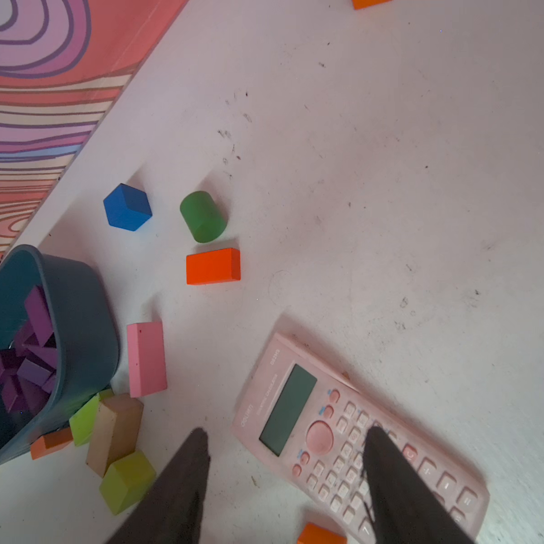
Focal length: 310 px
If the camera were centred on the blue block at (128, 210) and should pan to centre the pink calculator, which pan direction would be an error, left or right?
Left.
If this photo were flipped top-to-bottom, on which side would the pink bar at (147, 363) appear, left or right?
Left.
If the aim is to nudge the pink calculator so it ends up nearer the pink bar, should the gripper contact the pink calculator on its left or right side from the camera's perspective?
Right.
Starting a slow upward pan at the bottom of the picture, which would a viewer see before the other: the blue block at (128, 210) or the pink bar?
The pink bar.
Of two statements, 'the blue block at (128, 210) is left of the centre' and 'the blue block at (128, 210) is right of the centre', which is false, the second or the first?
The second.
